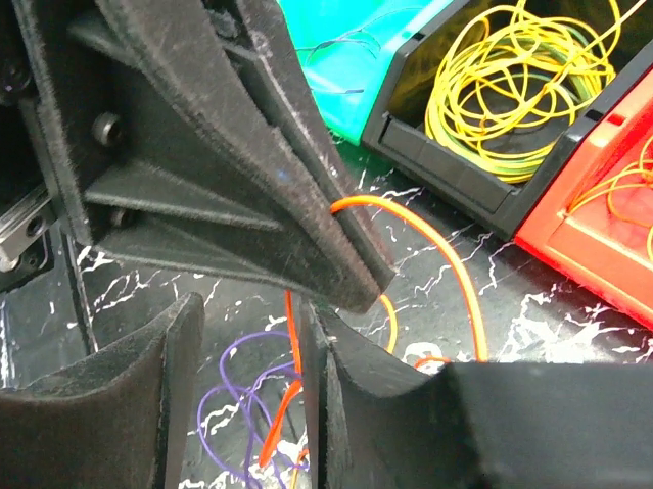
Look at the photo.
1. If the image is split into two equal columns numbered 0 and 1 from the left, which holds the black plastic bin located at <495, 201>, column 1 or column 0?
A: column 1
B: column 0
A
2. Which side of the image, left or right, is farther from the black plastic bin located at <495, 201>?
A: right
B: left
B
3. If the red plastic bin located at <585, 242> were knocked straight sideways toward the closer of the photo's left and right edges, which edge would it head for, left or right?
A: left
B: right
B
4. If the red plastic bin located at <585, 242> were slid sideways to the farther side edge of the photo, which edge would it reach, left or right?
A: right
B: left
B
